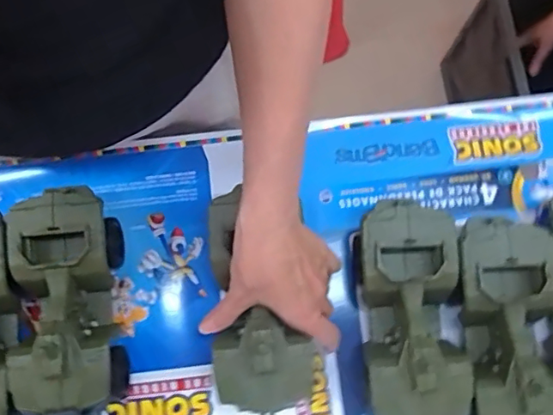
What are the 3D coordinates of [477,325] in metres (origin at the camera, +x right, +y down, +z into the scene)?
(0.175, 0.102, 0.475)

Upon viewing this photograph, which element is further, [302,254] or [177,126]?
[177,126]

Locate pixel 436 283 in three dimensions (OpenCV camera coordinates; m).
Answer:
(0.131, 0.062, 0.447)

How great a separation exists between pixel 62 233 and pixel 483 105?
40.9 centimetres

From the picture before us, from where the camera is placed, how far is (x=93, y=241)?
1.469ft

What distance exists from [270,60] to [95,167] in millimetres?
264

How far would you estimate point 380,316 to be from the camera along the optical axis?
18.89 inches

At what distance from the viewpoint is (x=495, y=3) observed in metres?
0.994

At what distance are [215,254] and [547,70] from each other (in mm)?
857

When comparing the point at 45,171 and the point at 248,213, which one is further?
the point at 45,171

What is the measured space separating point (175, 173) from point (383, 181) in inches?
7.87

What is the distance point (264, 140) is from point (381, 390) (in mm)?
214

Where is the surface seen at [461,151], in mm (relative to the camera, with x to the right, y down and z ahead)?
(180, -54, 534)

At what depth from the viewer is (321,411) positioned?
48.4cm

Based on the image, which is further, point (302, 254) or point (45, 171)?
point (45, 171)

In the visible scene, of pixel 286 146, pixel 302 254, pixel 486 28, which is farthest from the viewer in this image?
pixel 486 28

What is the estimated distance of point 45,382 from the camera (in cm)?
42.6

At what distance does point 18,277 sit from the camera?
45.2 centimetres

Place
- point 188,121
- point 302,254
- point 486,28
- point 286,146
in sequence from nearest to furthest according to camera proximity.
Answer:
1. point 286,146
2. point 302,254
3. point 188,121
4. point 486,28

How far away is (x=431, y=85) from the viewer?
4.181ft

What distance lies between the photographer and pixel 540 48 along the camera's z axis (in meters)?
1.036

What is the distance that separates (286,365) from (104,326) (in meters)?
0.161

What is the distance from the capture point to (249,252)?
0.388 m
